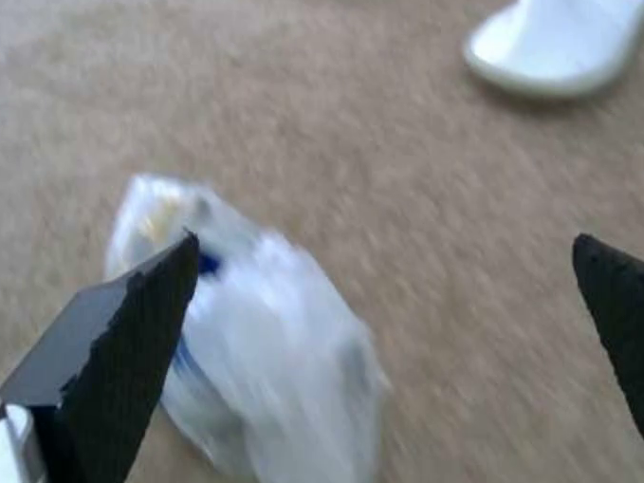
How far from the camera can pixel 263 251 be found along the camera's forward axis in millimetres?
188

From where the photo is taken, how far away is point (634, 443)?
17.7 centimetres

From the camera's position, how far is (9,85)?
42.8 cm

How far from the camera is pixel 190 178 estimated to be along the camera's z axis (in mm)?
316

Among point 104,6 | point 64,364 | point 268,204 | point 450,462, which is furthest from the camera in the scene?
point 104,6

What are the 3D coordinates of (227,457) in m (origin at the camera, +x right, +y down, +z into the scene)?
(-0.039, 0.068, 0.191)

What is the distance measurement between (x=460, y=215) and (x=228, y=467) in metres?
0.16

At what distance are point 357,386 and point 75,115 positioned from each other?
1.079ft

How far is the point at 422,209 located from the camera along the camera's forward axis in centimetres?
27.2

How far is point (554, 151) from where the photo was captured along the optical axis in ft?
0.95

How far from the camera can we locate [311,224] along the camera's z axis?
0.28m

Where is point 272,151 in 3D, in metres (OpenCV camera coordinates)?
(-0.034, -0.047, 0.324)

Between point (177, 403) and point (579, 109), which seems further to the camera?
point (579, 109)

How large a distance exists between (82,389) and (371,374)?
0.11 metres

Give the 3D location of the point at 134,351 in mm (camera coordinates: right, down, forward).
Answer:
(-37, 16, 93)

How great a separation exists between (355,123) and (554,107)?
0.469 ft

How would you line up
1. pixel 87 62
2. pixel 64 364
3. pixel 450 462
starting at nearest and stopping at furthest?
1. pixel 64 364
2. pixel 450 462
3. pixel 87 62

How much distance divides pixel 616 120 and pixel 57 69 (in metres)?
0.47

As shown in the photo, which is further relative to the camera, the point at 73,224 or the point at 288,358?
the point at 73,224

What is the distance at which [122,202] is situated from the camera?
1.015 ft

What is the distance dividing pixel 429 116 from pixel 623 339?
0.24 metres

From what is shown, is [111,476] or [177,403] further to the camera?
[177,403]

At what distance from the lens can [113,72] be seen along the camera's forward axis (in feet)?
1.39
